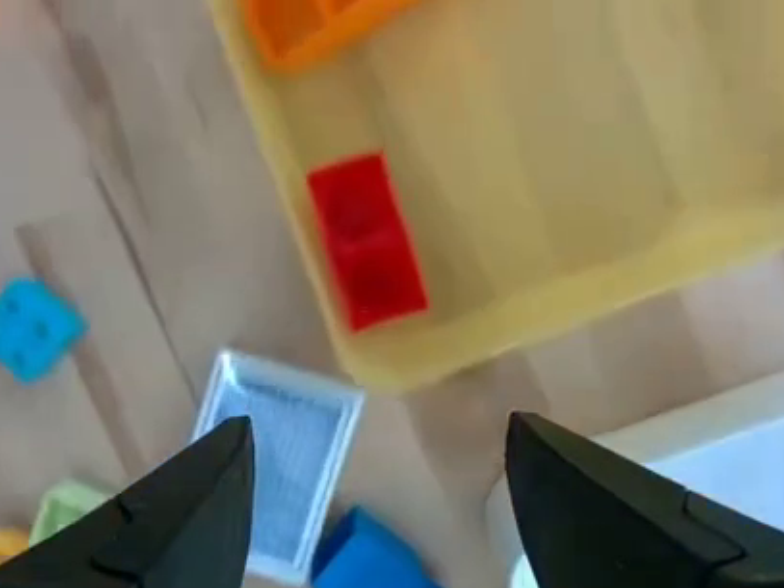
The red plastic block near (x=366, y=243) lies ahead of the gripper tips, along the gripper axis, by 14.2 centimetres.
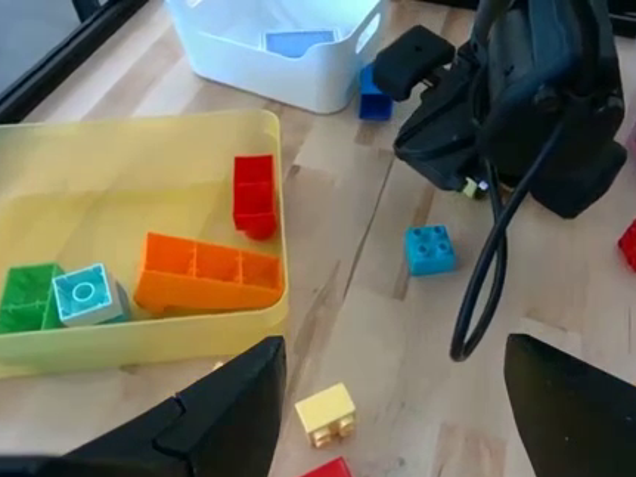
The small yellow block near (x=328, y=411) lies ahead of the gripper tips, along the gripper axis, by 14.1 centimetres.
